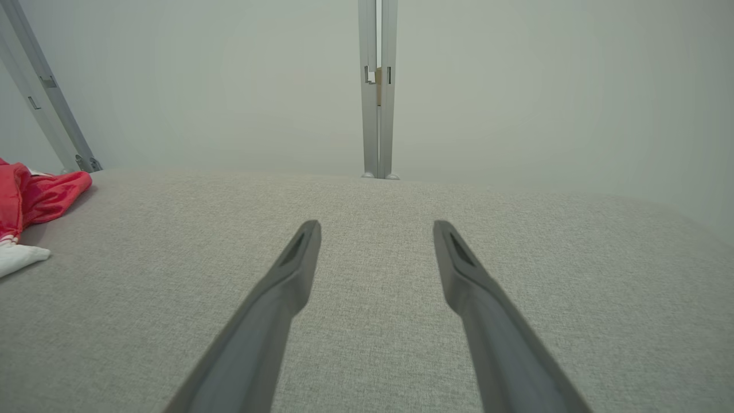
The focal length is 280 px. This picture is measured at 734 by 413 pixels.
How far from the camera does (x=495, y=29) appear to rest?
55.0cm

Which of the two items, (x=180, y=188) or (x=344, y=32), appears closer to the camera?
(x=180, y=188)

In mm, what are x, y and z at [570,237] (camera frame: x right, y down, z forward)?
(229, 36, 315)

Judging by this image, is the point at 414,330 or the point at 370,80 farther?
the point at 370,80

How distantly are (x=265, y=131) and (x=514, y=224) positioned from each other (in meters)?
0.659

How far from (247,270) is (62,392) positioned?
15.0cm

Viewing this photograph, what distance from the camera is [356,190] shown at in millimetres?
417

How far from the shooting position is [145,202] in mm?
393

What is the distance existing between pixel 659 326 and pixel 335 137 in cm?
66.4

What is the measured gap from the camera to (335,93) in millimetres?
678

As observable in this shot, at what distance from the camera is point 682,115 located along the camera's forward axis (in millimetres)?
550

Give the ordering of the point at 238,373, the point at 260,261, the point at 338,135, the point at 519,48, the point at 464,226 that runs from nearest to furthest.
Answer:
1. the point at 238,373
2. the point at 260,261
3. the point at 464,226
4. the point at 519,48
5. the point at 338,135

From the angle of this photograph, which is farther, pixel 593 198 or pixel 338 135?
pixel 338 135

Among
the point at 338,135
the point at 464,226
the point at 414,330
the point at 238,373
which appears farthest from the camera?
the point at 338,135

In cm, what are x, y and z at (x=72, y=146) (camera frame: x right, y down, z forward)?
(-92.7, -18.6, 85.6)

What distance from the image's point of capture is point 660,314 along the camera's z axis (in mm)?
228

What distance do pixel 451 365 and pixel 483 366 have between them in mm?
152

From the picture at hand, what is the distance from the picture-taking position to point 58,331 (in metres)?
0.224

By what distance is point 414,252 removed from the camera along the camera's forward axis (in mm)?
289

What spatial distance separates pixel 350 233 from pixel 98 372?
0.763 ft

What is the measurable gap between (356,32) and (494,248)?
0.539 metres

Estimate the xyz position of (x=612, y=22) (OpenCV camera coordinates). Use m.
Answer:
(0.456, -0.341, 0.504)

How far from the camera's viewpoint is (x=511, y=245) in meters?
0.301
